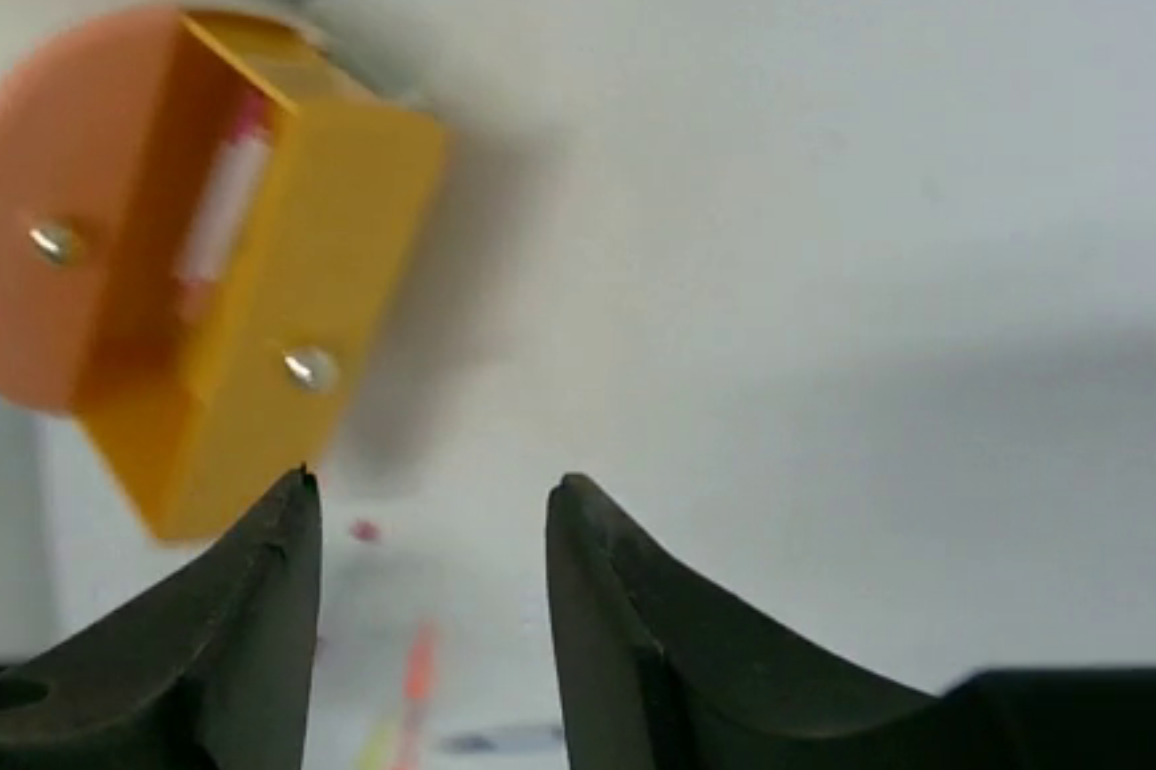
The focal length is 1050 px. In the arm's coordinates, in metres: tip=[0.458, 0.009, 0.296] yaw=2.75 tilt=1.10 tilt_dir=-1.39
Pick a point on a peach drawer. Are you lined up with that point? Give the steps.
Peach drawer: pixel (35, 233)
Where the gripper would land if lowered straight down: (1086, 392)
Gap right in the image: about -0.348 m
Gap up in the image: about 0.065 m
Image right, in the arm's axes = (cos(yaw), sin(yaw)) = (cos(2.75), sin(2.75)) = (-0.924, 0.382)
Image up, in the arm's axes = (-sin(yaw), cos(yaw)) = (-0.382, -0.924)
Move = gap right * image right + gap up * image up = -0.348 * (-0.924, 0.382) + 0.065 * (-0.382, -0.924) = (0.297, -0.193) m
Target = tip + move = (0.458, 0.009) + (0.297, -0.193) = (0.755, -0.184) m
Length of the move = sqrt(0.297^2 + (-0.193)^2) = 0.354 m
Lined up (within 0.02 m)? 0.354 >= 0.02, so no
